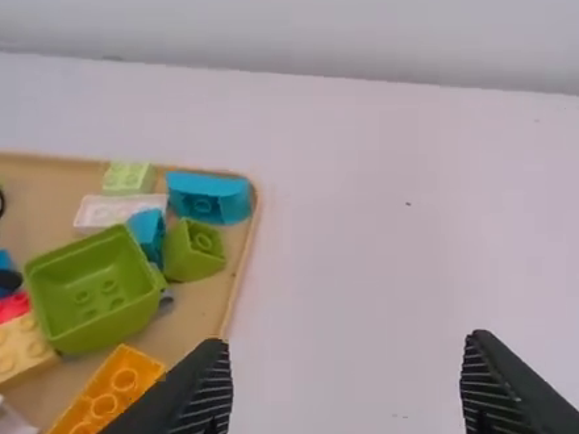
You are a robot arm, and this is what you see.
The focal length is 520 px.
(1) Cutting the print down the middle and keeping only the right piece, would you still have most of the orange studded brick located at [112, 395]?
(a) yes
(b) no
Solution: b
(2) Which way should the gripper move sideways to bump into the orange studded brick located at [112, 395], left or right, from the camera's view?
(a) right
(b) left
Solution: b
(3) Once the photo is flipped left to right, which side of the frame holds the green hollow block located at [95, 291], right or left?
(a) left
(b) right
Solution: b
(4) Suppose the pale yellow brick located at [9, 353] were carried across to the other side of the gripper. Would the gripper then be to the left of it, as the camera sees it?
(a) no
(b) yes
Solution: b
